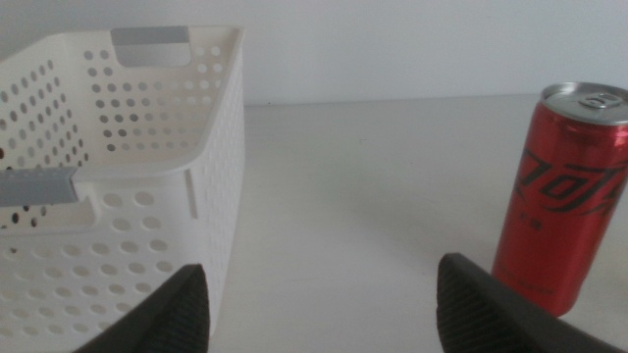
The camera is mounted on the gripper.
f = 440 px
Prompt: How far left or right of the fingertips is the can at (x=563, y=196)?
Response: 12.6 centimetres to the right

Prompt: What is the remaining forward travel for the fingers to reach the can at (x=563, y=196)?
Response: 11.1 centimetres

